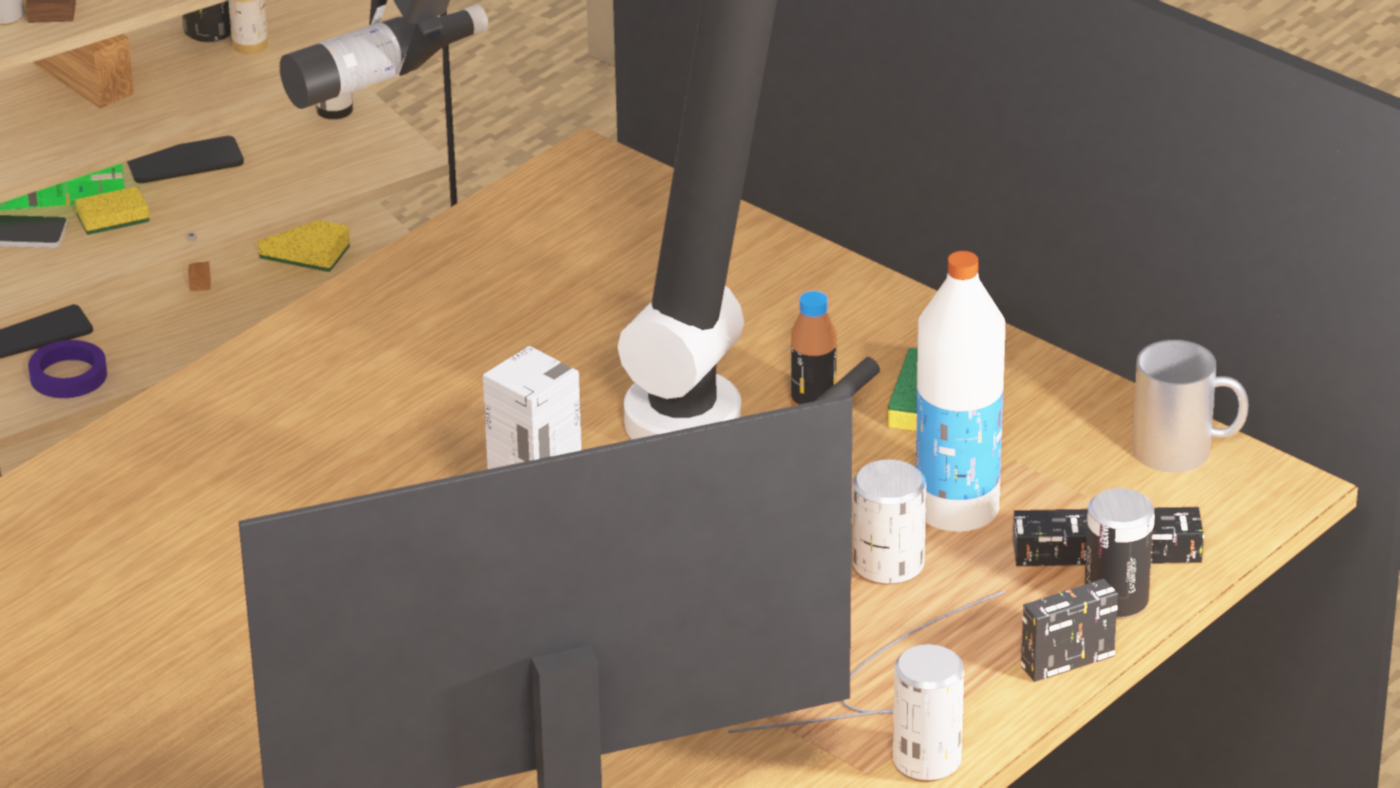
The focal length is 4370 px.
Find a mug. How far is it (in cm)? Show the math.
Pixel: (1178, 406)
Edge pixels: (1187, 470), (1194, 343)
Apparent size = sqrt((1194 - 1187)^2 + (470 - 343)^2) = 127 px
True size: about 13.5 cm
Depth = focal length * true size / apparent size = 4370 * 13.5 / 127 = 464.5 cm
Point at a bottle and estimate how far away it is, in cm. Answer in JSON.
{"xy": [364, 57], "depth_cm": 459.0}
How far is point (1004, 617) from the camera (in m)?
4.432
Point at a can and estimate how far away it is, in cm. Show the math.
Pixel: (927, 712)
Edge pixels: (894, 712), (961, 713)
Apparent size = sqrt((961 - 894)^2 + (713 - 712)^2) = 67 px
True size: about 6.4 cm
Depth = focal length * true size / apparent size = 4370 * 6.4 / 67 = 417.4 cm
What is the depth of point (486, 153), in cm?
685.5
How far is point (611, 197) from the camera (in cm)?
508.1
